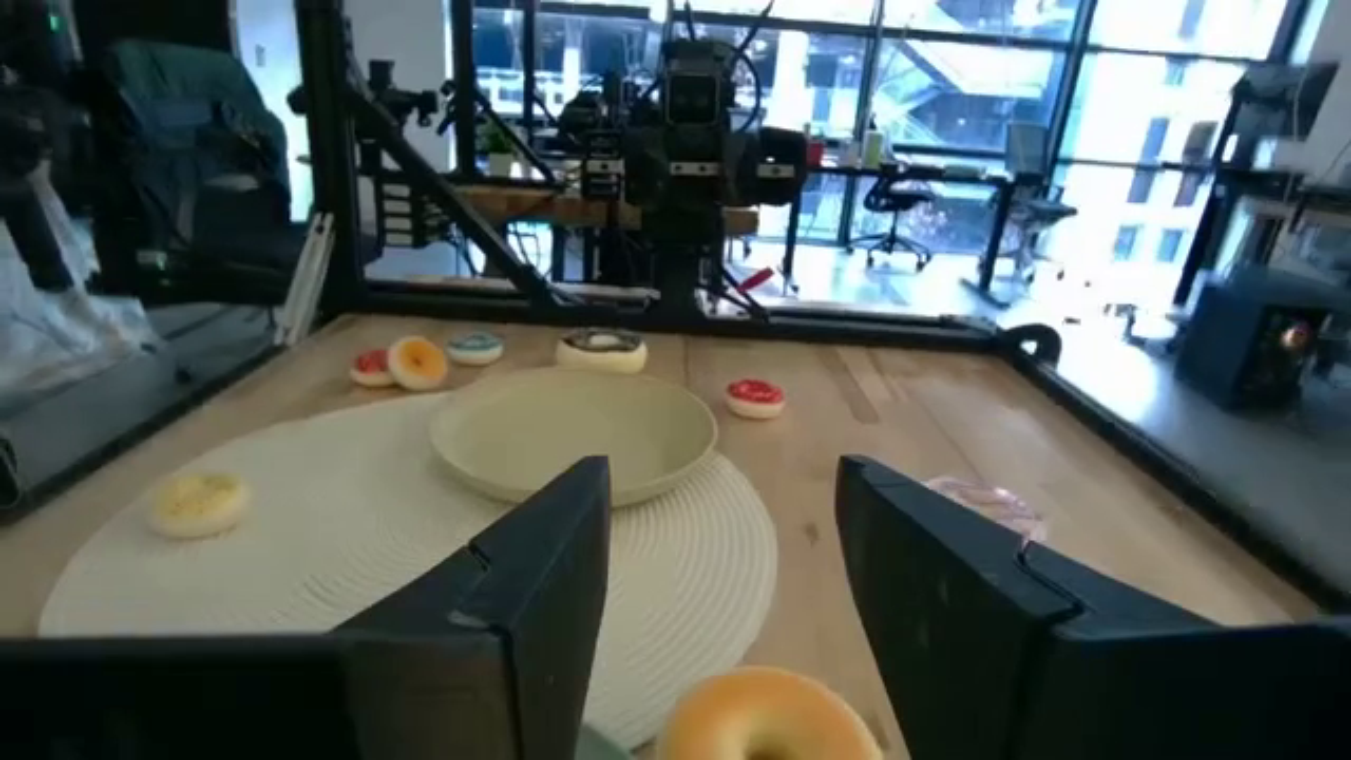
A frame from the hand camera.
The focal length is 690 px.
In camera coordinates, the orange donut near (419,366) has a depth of 22.5 inches.
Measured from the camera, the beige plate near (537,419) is 20.6 inches away.
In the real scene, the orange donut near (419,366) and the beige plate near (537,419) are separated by 5.0 inches, point to point.
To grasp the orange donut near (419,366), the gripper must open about 1.9 inches.
